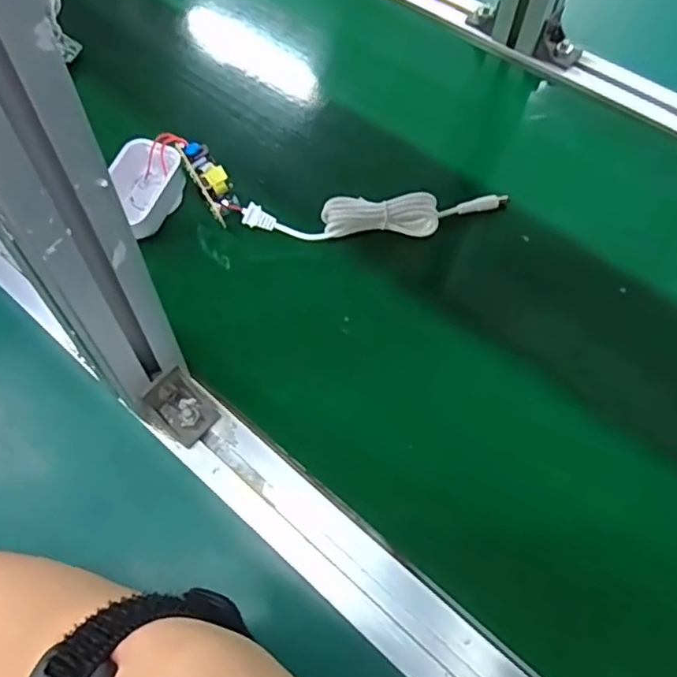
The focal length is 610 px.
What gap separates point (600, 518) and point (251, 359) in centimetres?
24.2

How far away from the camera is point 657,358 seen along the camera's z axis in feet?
1.631

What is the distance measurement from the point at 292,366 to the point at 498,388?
0.473 ft

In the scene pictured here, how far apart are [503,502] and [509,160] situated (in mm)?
341

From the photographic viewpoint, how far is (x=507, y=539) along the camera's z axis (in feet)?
1.331

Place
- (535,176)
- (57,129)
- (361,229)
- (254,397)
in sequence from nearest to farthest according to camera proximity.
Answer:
(57,129)
(254,397)
(361,229)
(535,176)

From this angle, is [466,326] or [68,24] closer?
[466,326]

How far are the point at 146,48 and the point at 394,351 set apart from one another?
1.543 feet

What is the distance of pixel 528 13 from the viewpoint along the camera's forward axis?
51.7cm

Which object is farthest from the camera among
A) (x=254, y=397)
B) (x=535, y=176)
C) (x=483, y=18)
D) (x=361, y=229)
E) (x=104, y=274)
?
(x=535, y=176)

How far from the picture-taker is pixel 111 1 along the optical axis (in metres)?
0.622

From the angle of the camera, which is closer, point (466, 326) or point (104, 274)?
point (104, 274)

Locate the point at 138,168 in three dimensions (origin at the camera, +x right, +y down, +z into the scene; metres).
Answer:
(-0.148, -0.126, 0.441)

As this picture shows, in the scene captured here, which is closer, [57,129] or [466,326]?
[57,129]

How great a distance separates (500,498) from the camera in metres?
0.413

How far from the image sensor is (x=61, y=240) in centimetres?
22.0

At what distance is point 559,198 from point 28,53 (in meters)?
0.572

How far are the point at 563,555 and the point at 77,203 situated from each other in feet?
1.145

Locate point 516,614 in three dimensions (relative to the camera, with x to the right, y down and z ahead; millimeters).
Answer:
(112, 174, 390)

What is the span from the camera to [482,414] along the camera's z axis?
42.2 cm

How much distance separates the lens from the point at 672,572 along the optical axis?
1.196 ft

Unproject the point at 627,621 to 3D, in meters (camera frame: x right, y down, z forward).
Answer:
(0.168, 0.165, 0.365)

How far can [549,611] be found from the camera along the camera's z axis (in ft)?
1.261
